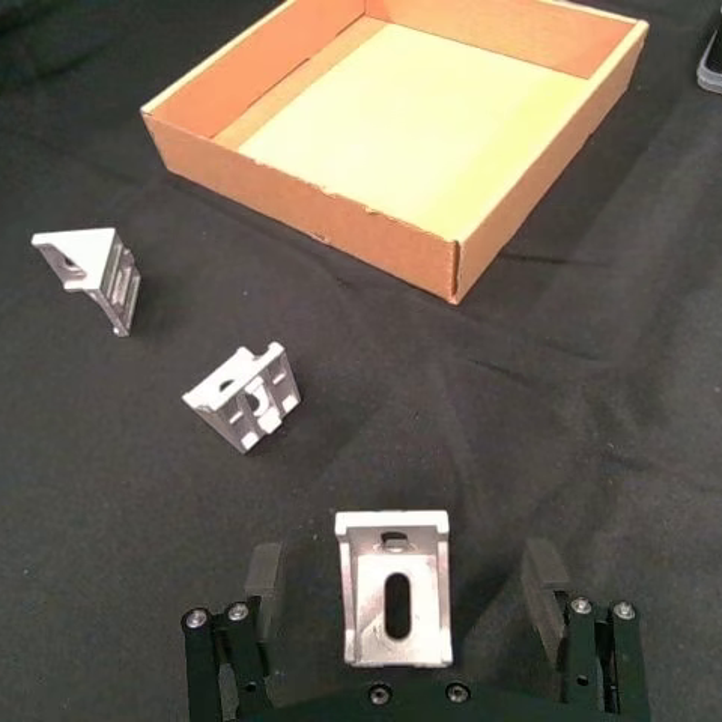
> Teleop here, how wide is the angle iron seen at [393, 609] so I can set the jaws? Report lengths in centimetres.
approximately 3.4 centimeters
> What's the depth of the angle iron seen at [393, 609] in this frame? Report lengths in centimetres.
approximately 19.6 centimeters
